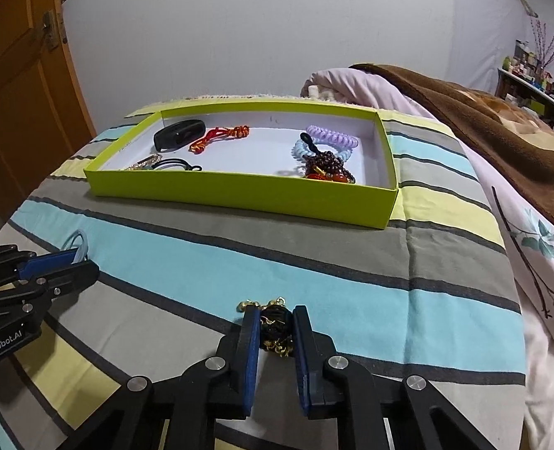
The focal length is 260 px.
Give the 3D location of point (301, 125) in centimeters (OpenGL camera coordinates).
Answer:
(2.8, 11.4, -27.8)

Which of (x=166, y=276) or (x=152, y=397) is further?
(x=166, y=276)

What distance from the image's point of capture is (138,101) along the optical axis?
106.6 cm

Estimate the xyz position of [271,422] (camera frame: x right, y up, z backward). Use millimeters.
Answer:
(-2, -87, -89)

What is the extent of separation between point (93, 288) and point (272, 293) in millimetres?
127

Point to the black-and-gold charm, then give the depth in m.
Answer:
(273, 324), 0.115 m

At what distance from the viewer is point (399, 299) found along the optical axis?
0.420 ft

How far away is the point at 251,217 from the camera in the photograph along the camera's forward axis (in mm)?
179

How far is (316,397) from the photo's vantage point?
62 mm

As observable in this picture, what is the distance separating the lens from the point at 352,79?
513 millimetres

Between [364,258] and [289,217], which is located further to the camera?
[289,217]

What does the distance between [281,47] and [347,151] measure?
1.16 metres

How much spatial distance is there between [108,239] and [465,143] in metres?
0.58

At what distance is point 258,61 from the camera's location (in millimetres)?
1076

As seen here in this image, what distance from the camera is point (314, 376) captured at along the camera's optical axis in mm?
70

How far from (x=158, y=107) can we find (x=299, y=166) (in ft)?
1.21

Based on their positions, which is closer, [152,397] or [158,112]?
[152,397]

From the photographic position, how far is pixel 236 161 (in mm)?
234
